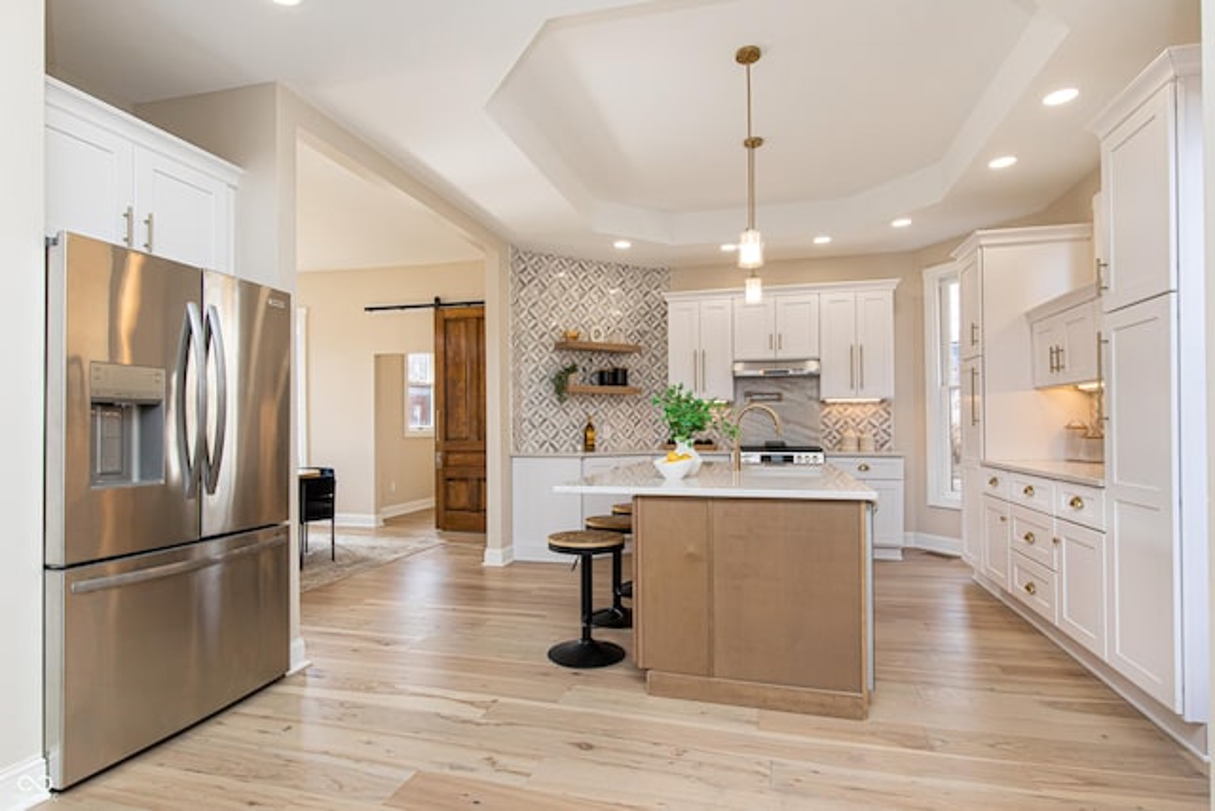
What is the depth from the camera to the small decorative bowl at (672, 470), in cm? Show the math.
Opposite edges: (654, 467), (695, 467)
True size across the line of sight ~ 19.5 cm
Apparent size = 695 - 654 = 41 px
Focal length ~ 640 px
Depth = focal length * true size / apparent size = 640 * 19.5 / 41 = 304.4 cm
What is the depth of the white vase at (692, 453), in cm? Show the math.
Opposite edges: (682, 441), (697, 473)
True size across the line of sight ~ 17.9 cm
Apparent size = sqrt((697 - 682)**2 + (473 - 441)**2) = 35 px
Depth = focal length * true size / apparent size = 640 * 17.9 / 35 = 327.3 cm
